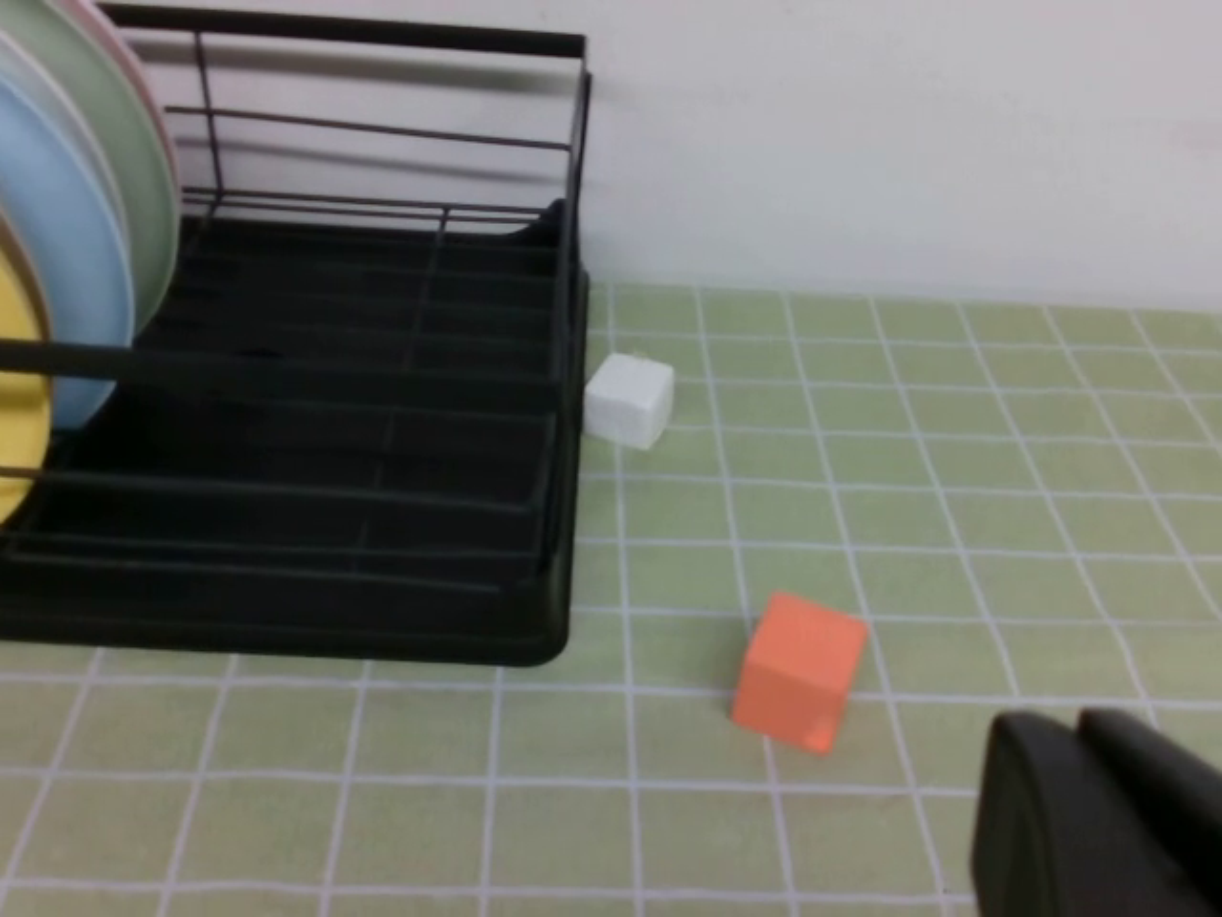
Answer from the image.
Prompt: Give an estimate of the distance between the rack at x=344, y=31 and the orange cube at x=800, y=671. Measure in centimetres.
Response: 42.6cm

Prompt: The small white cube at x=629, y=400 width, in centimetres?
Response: 4.6cm

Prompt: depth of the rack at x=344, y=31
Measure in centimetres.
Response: 62.1cm

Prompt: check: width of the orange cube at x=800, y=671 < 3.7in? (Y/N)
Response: Y

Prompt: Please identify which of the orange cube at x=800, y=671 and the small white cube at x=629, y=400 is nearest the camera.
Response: The orange cube

